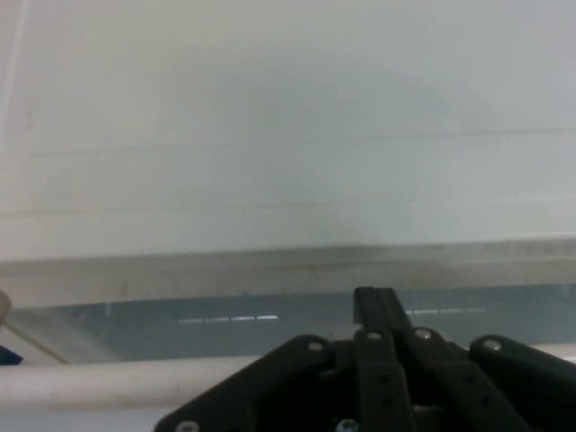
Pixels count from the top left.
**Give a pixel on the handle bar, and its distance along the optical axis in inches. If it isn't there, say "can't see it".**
109,382, 8.5 inches

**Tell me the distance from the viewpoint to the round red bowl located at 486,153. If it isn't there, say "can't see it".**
can't see it

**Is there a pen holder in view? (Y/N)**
N.

